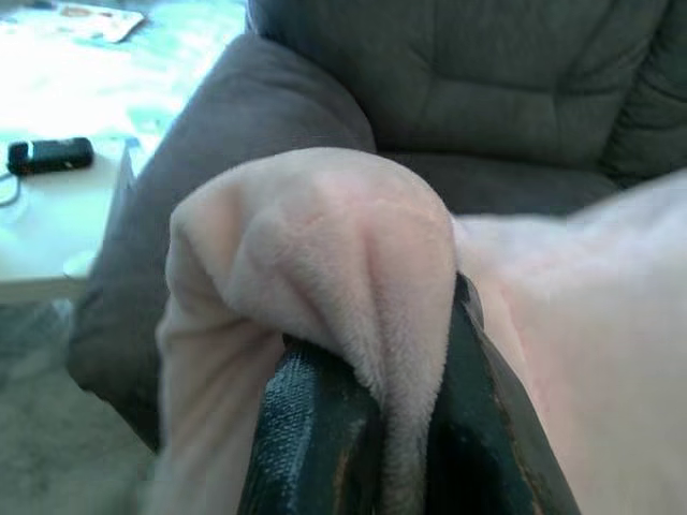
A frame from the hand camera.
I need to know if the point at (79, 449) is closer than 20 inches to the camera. nope
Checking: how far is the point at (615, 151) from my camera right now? roughly 33.3 inches
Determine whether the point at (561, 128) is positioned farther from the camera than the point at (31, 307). nope
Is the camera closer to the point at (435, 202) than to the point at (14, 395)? yep
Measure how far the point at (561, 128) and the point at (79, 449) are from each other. roughly 43.1 inches
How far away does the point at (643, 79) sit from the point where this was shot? roughly 31.0 inches
